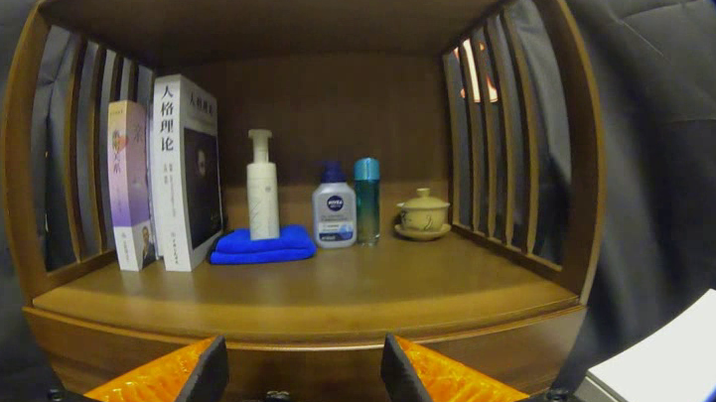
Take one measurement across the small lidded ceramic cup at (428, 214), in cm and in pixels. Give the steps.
True size ≈ 7.8 cm
Endpoints: (396, 214), (448, 214)
Size in pixels = 448 − 396 = 52 px
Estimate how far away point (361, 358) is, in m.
0.208
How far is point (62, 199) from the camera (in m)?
0.616
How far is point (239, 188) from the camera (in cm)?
54.5
